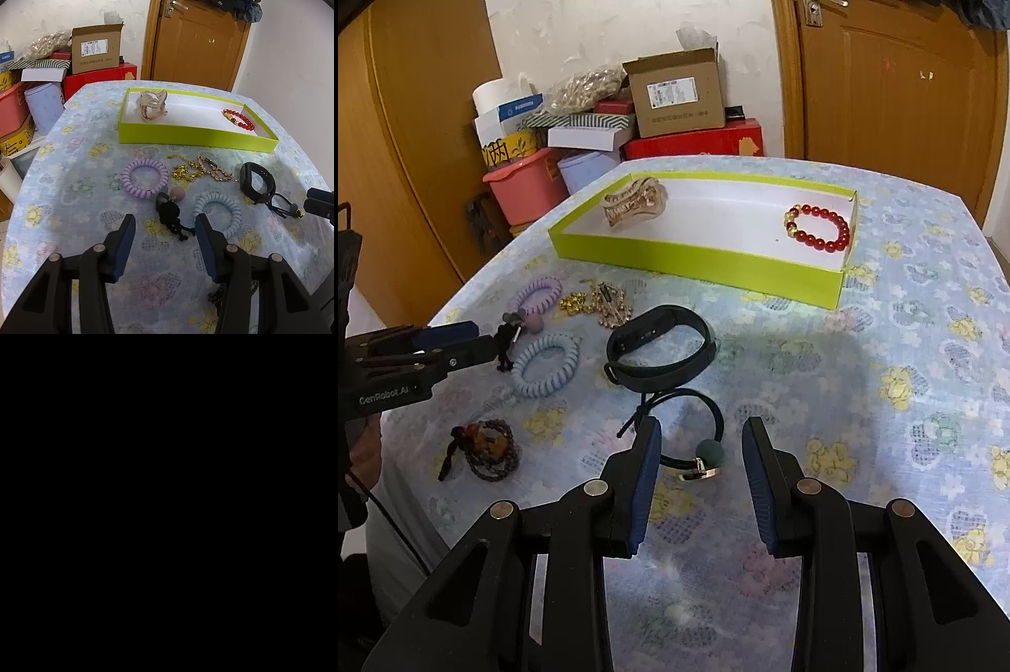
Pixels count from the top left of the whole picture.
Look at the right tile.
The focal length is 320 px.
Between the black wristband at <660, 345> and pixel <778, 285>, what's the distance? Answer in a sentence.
Pixel <778, 285> lies at a distance from the black wristband at <660, 345> of about 8.9 centimetres.

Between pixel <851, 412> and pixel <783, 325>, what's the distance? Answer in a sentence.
Pixel <783, 325> lies at a distance from pixel <851, 412> of about 7.3 centimetres.

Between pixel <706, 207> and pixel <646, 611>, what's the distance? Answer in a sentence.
Pixel <646, 611> lies at a distance from pixel <706, 207> of about 34.7 centimetres.

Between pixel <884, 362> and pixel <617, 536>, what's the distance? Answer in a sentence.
Pixel <617, 536> lies at a distance from pixel <884, 362> of about 17.3 centimetres.

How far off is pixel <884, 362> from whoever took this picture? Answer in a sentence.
Pixel <884, 362> appears at a camera distance of 16.0 centimetres.

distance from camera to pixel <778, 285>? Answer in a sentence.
Relative to the camera, pixel <778, 285> sits at a depth of 20.5 centimetres.

